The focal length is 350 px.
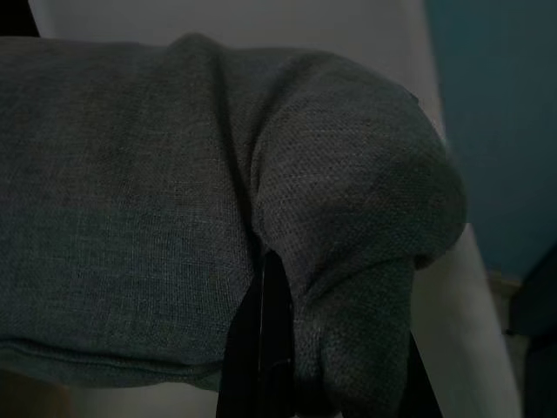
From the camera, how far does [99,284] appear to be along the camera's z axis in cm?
10.8

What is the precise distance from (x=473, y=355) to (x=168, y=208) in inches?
11.00

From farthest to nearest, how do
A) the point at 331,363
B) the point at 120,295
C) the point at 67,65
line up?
the point at 67,65 → the point at 120,295 → the point at 331,363

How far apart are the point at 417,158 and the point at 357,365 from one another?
0.046 meters

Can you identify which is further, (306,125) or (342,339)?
(306,125)

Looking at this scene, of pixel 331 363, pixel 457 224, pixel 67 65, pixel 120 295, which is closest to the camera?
pixel 331 363

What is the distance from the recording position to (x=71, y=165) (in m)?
0.115

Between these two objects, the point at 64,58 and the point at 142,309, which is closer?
the point at 142,309

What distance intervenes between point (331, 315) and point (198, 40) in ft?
0.431

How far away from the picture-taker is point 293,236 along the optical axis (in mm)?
76

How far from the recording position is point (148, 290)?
4.14 inches

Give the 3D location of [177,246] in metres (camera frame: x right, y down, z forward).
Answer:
(-0.030, 0.013, 0.105)

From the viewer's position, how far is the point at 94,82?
134 mm

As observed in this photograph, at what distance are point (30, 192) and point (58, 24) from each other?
0.313m

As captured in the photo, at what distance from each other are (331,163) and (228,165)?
0.140 ft

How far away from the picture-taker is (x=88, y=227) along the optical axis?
0.109m

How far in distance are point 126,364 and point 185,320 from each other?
2.6 cm

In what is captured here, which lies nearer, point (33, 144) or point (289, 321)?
point (289, 321)

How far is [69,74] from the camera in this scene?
0.139 metres

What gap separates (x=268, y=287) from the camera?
0.078 meters

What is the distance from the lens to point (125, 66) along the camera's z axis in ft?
0.464

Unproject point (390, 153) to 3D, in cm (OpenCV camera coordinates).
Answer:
(2.5, -1.1, 7.8)

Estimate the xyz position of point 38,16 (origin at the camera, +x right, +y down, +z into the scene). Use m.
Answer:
(-0.227, -0.176, 0.331)
